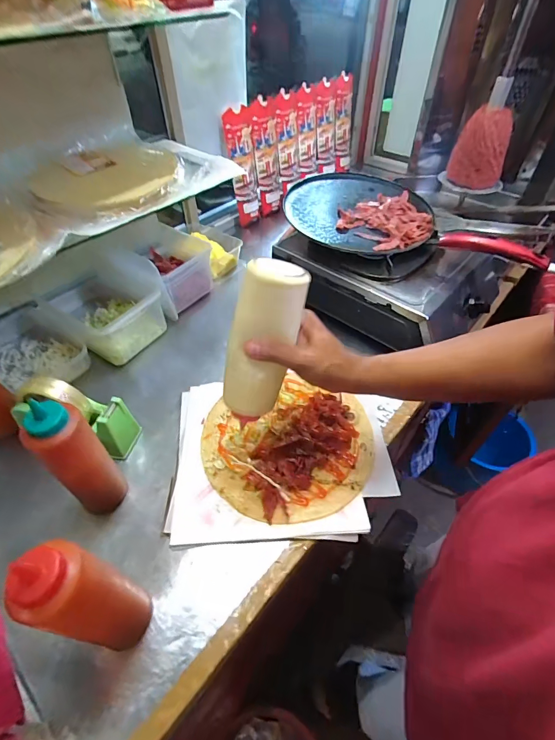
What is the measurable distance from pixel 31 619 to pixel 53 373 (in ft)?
1.53

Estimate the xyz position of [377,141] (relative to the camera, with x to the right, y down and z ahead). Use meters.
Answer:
(0.365, -0.838, 1.325)

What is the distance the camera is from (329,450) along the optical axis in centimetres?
53.3

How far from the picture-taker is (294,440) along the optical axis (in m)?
0.53

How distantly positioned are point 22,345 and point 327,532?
65.6cm

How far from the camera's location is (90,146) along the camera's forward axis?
660 mm

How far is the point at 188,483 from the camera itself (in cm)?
51.6

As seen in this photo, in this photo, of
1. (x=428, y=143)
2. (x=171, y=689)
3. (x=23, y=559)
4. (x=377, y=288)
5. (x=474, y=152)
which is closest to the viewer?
(x=23, y=559)

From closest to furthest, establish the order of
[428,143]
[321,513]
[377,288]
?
[321,513], [377,288], [428,143]

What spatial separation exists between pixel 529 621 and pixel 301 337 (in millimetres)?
313

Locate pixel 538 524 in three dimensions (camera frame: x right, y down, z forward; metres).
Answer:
(0.185, 0.109, 0.256)

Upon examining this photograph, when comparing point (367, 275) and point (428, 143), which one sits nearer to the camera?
point (367, 275)

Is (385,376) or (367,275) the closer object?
(385,376)

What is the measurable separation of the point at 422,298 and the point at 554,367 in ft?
0.86

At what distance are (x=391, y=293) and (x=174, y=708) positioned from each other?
60.9 cm

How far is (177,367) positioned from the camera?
2.245 feet

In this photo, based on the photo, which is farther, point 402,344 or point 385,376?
point 402,344

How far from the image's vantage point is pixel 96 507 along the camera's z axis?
47.9 cm

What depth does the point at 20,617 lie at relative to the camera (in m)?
0.27

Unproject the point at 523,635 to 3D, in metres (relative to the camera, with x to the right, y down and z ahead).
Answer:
(0.162, 0.174, 0.238)

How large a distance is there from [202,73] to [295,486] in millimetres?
900

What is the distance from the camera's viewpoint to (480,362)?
0.41 m

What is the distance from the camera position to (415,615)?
43.0cm
